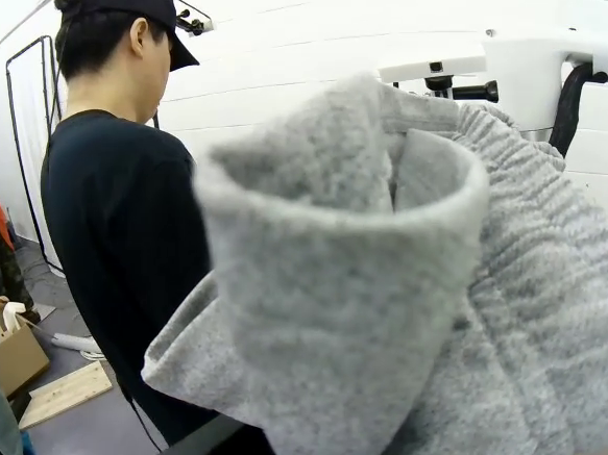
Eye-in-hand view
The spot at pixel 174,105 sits 2.1 metres from the camera.
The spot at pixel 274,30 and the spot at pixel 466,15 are 1.0 metres apart.
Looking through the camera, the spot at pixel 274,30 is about 1.8 metres away.
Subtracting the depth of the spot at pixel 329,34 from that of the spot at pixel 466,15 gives -0.3 metres.
